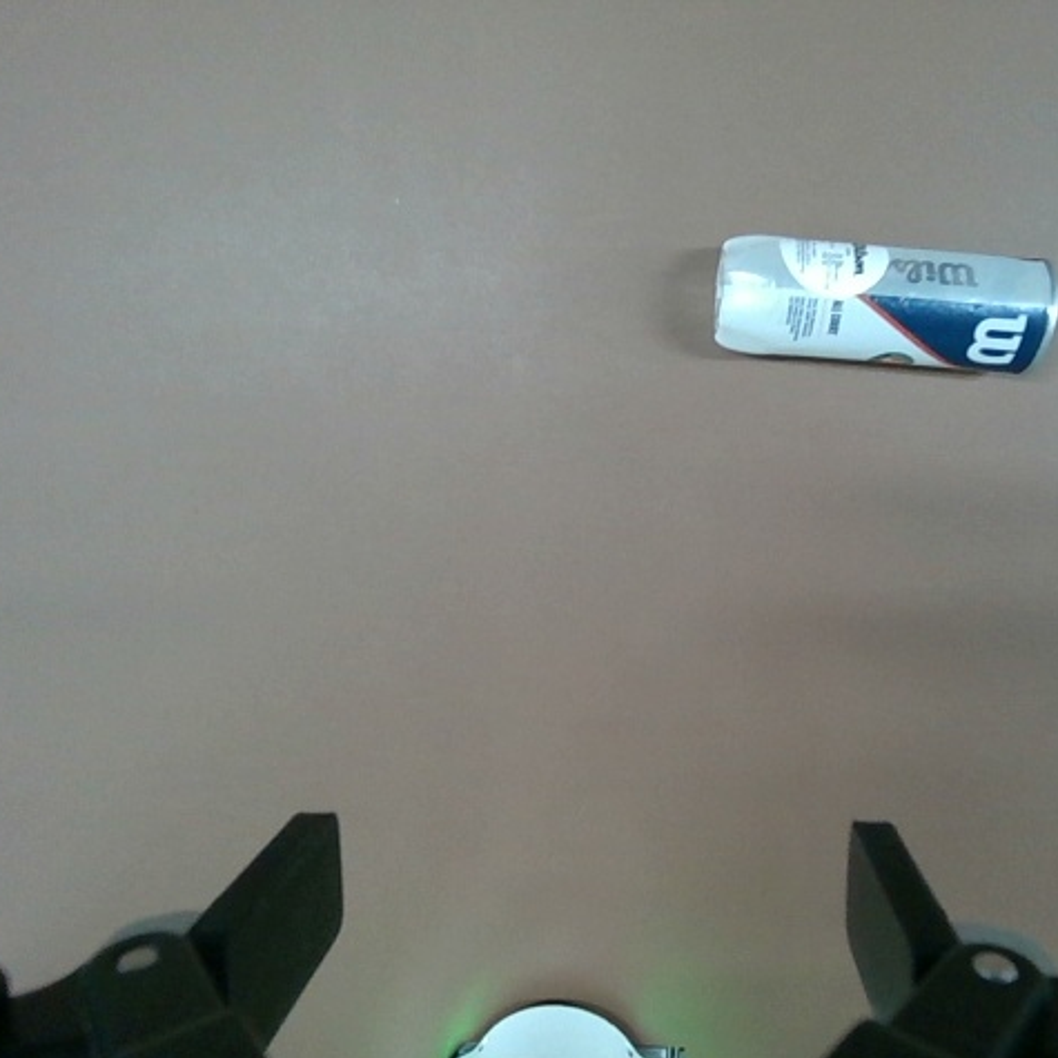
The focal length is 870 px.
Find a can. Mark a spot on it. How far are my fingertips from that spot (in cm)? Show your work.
Where the fingertips would meet: pixel (596, 870), depth ≈ 16.4 cm
Can: pixel (814, 299), depth ≈ 54.0 cm
Forward = object depth - fingertip depth = 54.0 - 16.4 = 37.6 cm
Right of the fingertips ≈ 11.3 cm
Down from the fingertips ≈ -21.5 cm
Distance = √(forward² + right² + down²) = √(37.6² + 11.3² + (-21.5)²) = 44.8 cm
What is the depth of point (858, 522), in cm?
64.1
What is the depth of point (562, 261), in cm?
60.5
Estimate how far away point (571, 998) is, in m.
0.72
